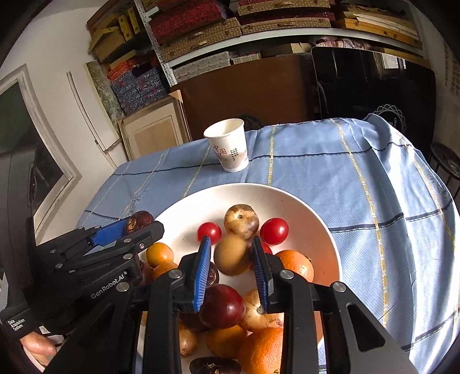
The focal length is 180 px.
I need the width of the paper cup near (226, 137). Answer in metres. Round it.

0.06

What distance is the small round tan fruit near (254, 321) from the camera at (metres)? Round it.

0.12

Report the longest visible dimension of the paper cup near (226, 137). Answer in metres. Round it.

0.10

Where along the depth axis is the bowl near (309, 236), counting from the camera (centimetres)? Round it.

18

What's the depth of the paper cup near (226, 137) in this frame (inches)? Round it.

11

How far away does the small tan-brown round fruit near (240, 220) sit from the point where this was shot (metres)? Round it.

0.20

